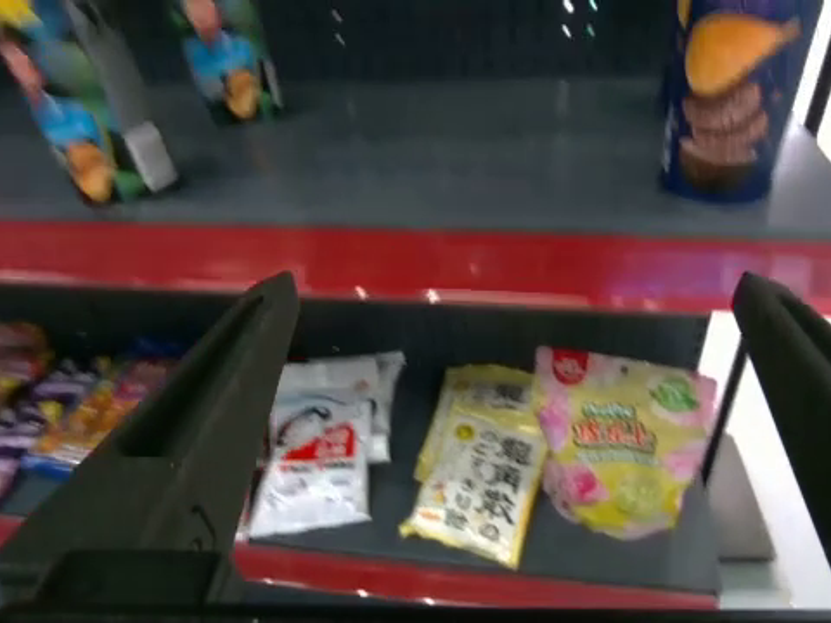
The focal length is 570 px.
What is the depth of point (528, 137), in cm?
43.8
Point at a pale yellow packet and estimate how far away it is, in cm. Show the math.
Pixel: (476, 494)
Opposite edges: (432, 469), (533, 499)
Size in the image = √((533 − 432)² + (499 − 469)²) = 105 px
Real size ≈ 12.1 cm
Depth = focal length × real size ÷ size in the image = 570 × 12.1 ÷ 105 = 65.7 cm
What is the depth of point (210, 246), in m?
0.353
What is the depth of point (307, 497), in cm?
65.5
